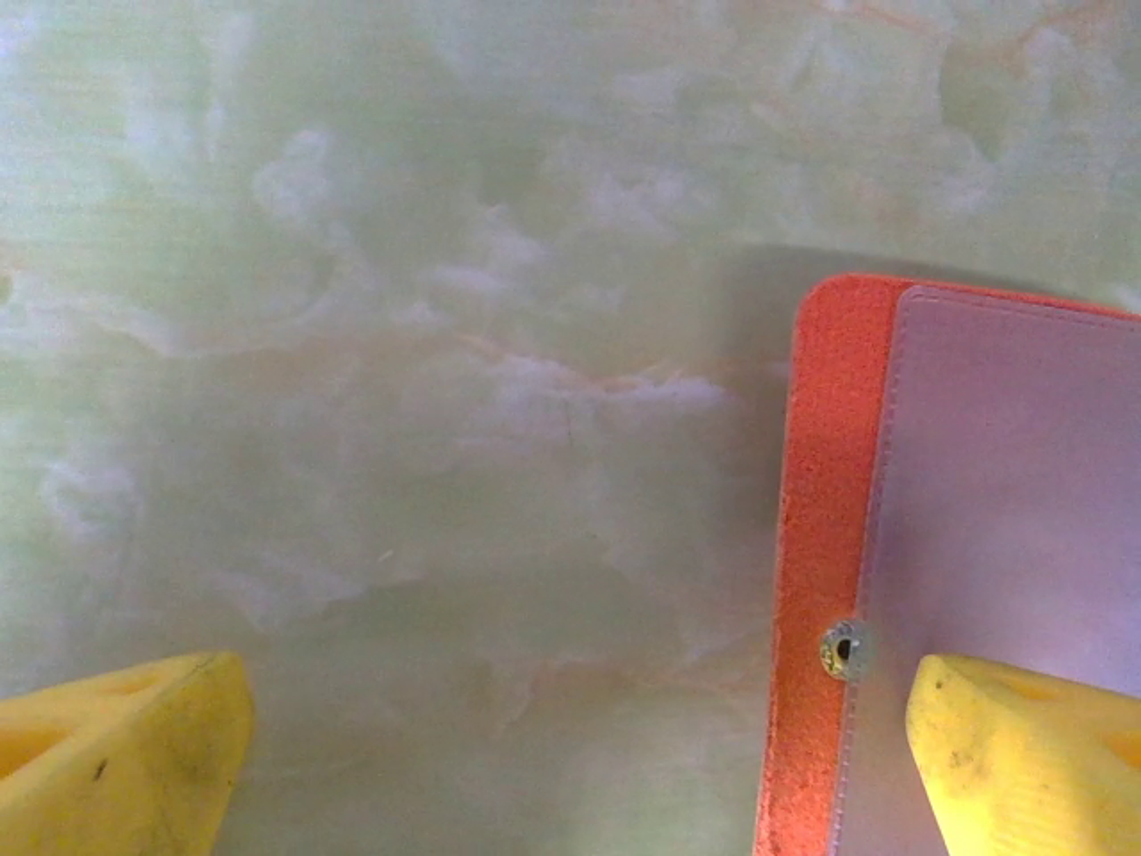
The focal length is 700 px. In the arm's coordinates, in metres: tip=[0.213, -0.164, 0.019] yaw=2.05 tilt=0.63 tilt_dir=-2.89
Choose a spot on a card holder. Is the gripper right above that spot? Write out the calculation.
Card holder: at (999, 537)
Spot straight below the gripper: (569, 634)
Gap right in the image ≈ 0.066 m
Gap up in the image ≈ 0.015 m
Image right, in the arm's axes = (cos(yaw), sin(yaw)) = (cos(2.05), sin(2.05)) = (-0.461, 0.887)
Image up, in the arm's axes = (-sin(yaw), cos(yaw)) = (-0.887, -0.461)
Move = gap right · image right + gap up · image up = 0.066 · (-0.461, 0.887) + 0.015 · (-0.887, -0.461) = (-0.044, 0.052) m
Target = tip + move = (0.213, -0.164) + (-0.044, 0.052) = (0.169, -0.112) m
Length of the move = √((-0.044)² + 0.052²) = 0.068 m
Lined up (within 0.02 m)? 0.068 ≥ 0.02, so no
